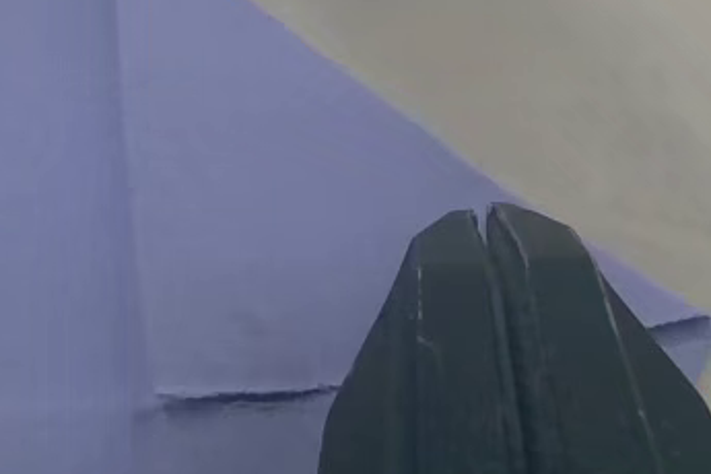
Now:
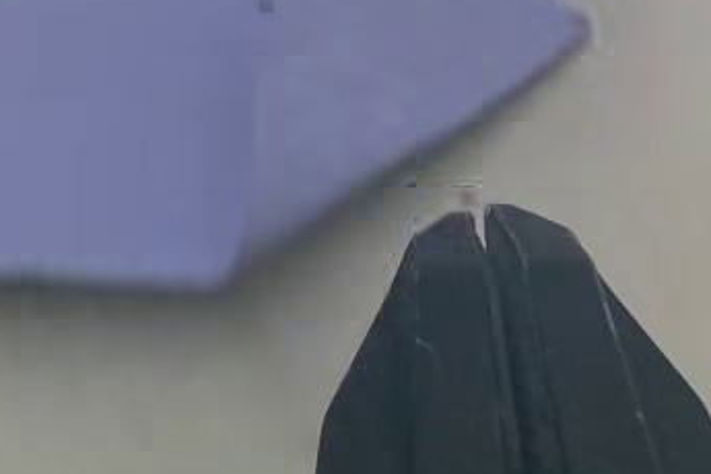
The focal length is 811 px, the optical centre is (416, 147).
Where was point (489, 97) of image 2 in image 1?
hidden
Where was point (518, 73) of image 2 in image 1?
hidden
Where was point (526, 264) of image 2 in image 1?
on the gripper
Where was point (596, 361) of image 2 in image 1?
on the gripper
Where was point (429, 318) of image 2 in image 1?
on the gripper
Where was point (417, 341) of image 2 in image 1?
on the gripper
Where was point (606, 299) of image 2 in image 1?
on the gripper
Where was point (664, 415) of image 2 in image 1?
on the gripper
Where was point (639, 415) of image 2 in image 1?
on the gripper
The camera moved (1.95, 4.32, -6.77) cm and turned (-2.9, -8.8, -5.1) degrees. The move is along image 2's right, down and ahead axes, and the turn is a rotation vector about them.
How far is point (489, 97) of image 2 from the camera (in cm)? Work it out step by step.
Match in image 1: hidden, so can't triangulate
Estimated depth ≈ 15.8 cm
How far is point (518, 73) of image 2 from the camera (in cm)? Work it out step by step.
Match in image 1: hidden, so can't triangulate
Estimated depth ≈ 16.4 cm
